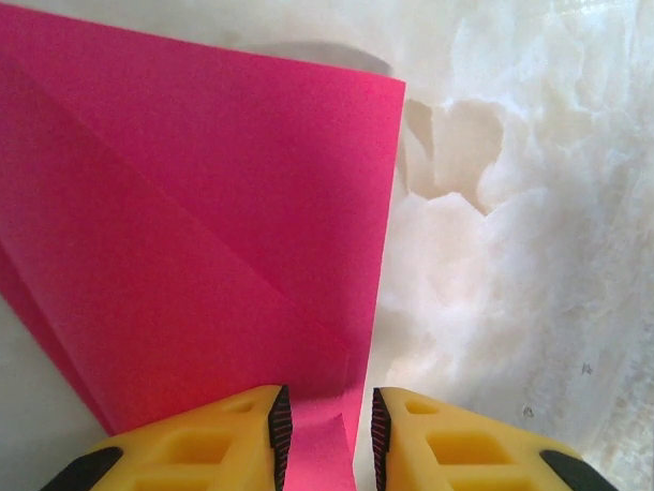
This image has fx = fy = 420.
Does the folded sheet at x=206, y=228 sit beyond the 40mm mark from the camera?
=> yes
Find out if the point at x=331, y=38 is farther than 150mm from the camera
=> no
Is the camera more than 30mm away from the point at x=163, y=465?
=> yes
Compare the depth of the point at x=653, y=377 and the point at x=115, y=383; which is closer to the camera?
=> the point at x=115, y=383
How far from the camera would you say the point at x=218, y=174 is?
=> 69mm
